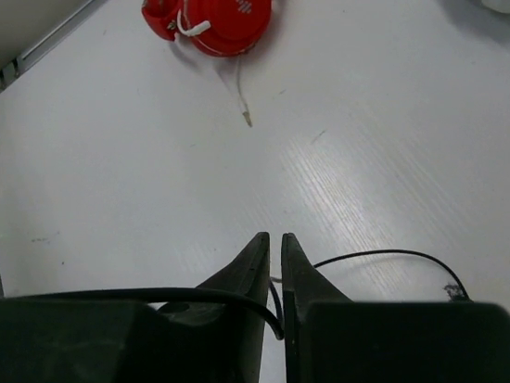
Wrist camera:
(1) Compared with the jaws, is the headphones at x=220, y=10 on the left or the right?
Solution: left
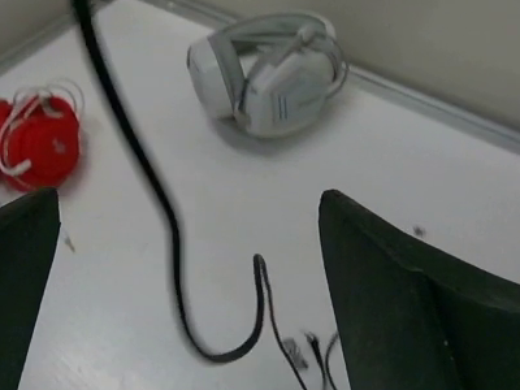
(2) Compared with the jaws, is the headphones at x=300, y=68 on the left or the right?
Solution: right
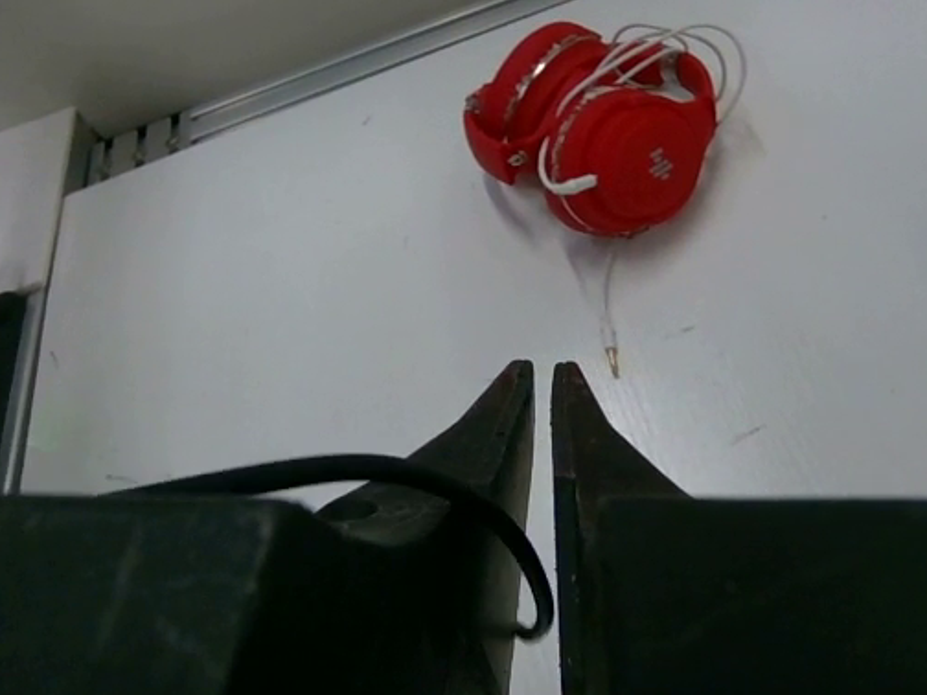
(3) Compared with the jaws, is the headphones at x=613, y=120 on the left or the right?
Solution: right
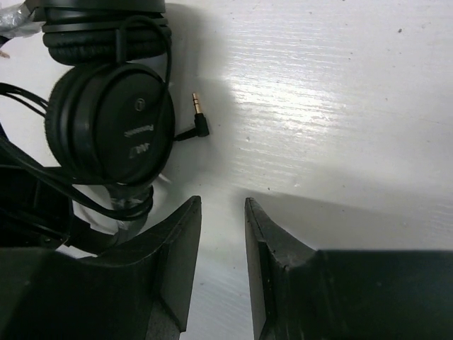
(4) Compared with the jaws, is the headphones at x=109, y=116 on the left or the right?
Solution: left
